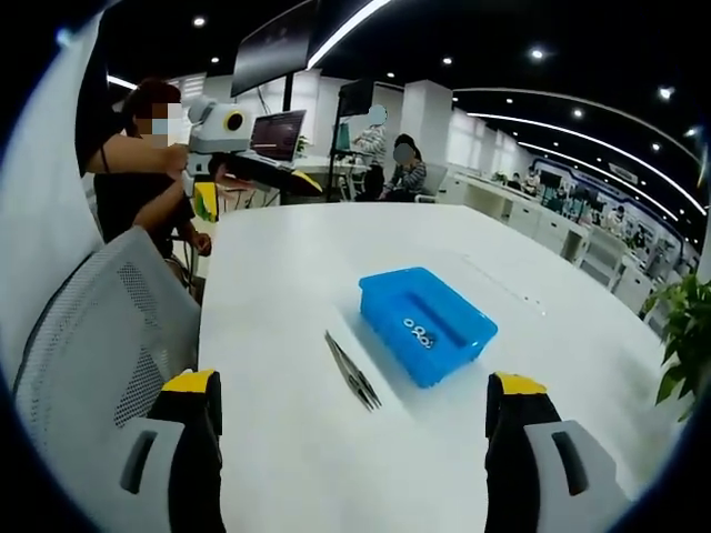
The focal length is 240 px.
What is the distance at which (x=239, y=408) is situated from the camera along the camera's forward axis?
184mm

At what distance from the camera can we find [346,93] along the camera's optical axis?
160.0cm

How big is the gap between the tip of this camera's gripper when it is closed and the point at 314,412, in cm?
11.5

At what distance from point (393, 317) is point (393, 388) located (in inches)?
3.24

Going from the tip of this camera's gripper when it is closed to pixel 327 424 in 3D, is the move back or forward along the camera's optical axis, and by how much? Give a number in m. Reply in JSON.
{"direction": "forward", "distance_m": 0.062}

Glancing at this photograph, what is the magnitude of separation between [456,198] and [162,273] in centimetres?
352.6

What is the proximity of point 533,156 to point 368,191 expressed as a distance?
20.030 feet

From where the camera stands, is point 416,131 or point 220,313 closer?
point 220,313

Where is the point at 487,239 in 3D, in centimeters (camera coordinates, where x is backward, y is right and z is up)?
(-73.0, 45.7, 11.2)

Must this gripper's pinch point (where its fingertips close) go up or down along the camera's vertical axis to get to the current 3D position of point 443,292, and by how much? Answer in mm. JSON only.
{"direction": "up", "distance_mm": 30}

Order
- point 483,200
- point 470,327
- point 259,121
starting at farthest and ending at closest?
point 483,200 > point 259,121 > point 470,327

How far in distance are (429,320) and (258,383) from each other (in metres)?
0.250

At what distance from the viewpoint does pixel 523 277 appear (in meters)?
0.506

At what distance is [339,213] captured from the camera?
747 mm

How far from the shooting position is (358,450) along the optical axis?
0.167 m

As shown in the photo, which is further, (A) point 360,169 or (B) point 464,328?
(A) point 360,169

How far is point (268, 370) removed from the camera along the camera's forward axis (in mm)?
233

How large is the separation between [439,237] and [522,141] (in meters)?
6.826

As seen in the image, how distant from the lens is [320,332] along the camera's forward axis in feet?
0.971

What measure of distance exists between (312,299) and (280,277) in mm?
85

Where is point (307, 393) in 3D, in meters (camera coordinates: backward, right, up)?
(-0.216, -0.051, -0.127)

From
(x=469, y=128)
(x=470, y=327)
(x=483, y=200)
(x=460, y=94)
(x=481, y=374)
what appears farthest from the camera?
(x=469, y=128)

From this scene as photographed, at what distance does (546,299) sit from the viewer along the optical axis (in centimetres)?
42.1

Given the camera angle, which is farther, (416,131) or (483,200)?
(416,131)

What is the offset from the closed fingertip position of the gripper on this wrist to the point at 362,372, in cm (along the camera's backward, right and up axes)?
(-12.3, 0.3, -5.3)

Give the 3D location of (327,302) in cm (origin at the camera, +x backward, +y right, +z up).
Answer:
(-35.2, -4.5, -4.7)

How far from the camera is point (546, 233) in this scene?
1923 mm
